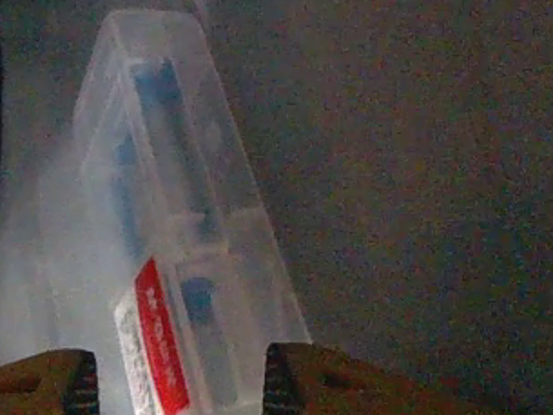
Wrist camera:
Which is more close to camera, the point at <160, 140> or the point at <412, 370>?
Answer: The point at <412, 370>
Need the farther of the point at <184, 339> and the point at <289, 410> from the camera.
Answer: The point at <184, 339>
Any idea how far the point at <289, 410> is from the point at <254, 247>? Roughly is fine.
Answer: 3 cm
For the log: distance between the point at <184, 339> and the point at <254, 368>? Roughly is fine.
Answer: 1 cm
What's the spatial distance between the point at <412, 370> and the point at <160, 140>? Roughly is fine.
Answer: 6 cm
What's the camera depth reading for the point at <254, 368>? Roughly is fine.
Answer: 11 cm
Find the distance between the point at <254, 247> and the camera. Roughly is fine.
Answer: 11 cm
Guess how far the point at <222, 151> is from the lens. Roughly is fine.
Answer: 12 cm
